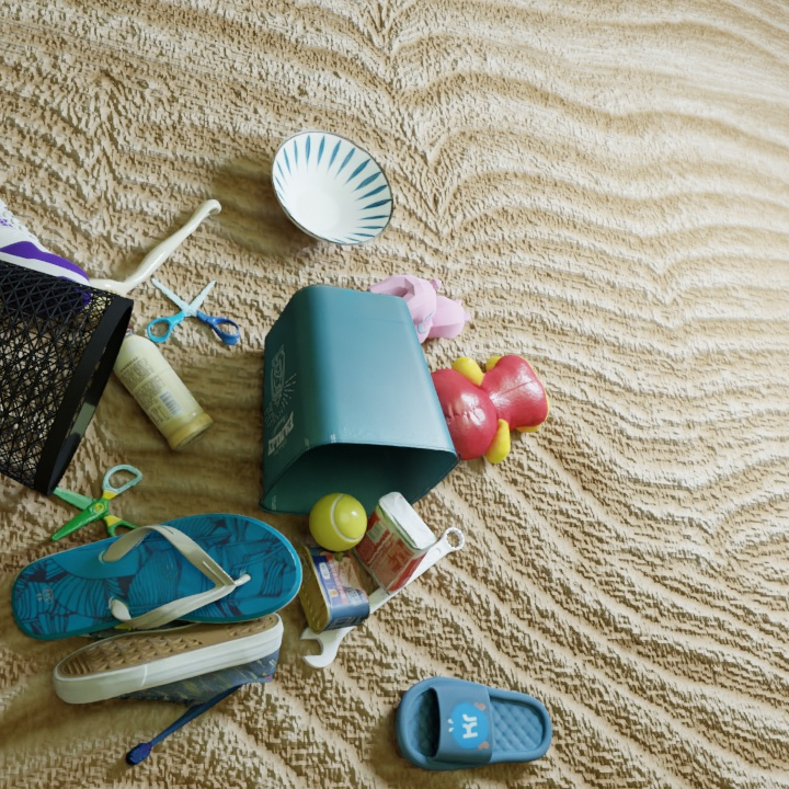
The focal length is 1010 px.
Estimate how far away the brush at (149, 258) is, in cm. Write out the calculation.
Edge pixels: (97, 288), (220, 204)
Physical span parallel to the image plane ≈ 18.1 cm
Span in the image = √((220 - 97)² + (288 - 204)²) = 149 px
Depth = focal length × physical span / span in the image = 1010 × 18.1 / 149 = 122.7 cm
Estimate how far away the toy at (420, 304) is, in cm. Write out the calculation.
Edge pixels: (392, 275), (453, 338)
Physical span parallel to the image plane ≈ 11.5 cm
Span in the image = √((453 - 392)² + (338 - 275)²) = 88 px
Depth = focal length × physical span / span in the image = 1010 × 11.5 / 88 = 132.0 cm
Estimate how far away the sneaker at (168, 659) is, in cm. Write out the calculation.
Edge pixels: (52, 684), (282, 622)
Physical span parallel to the image plane ≈ 24.2 cm
Span in the image = √((282 - 52)² + (684 - 622)²) = 238 px
Depth = focal length × physical span / span in the image = 1010 × 24.2 / 238 = 102.7 cm
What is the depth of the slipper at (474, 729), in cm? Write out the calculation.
Edge pixels: (396, 723), (551, 723)
Physical span parallel to the image plane ≈ 18.0 cm
Span in the image = 551 - 396 = 155 px
Depth = focal length × physical span / span in the image = 1010 × 18.0 / 155 = 117.3 cm
